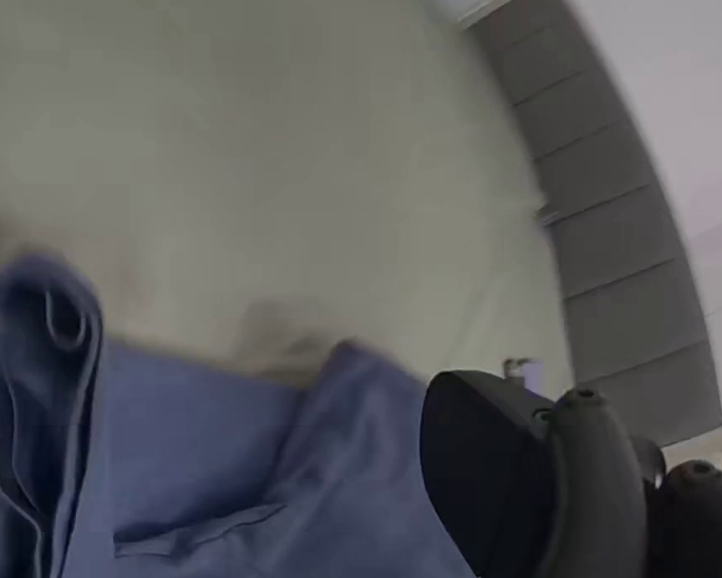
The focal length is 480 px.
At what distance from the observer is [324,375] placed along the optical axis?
0.908 feet

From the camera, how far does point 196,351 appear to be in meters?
0.23

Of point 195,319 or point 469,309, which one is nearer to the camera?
point 195,319

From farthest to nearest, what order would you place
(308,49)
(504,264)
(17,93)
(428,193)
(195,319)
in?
(504,264) > (428,193) > (308,49) > (195,319) > (17,93)

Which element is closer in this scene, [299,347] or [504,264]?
[299,347]

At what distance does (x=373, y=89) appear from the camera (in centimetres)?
50.6

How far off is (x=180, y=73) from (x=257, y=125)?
70 mm

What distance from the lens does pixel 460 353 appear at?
21.17 inches

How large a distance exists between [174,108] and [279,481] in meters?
0.22

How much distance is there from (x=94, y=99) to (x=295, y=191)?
0.16 m

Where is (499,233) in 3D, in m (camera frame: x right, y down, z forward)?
(0.231, -0.080, 0.783)

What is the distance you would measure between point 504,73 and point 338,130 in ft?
2.86

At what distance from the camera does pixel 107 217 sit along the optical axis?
19.3cm

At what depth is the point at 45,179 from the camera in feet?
0.55

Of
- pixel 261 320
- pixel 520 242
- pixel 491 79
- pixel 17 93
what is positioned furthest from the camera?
pixel 491 79

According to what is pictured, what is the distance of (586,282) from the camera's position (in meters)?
0.91

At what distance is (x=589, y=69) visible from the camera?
97.3 cm

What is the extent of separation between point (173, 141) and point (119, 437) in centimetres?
15.8

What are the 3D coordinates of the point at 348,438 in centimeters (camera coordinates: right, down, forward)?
(-0.3, 8.5, 27.0)

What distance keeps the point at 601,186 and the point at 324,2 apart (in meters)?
0.72

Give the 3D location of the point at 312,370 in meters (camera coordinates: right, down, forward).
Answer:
(-0.029, 0.053, 0.307)

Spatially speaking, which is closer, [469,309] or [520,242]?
[469,309]

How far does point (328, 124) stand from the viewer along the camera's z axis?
394mm
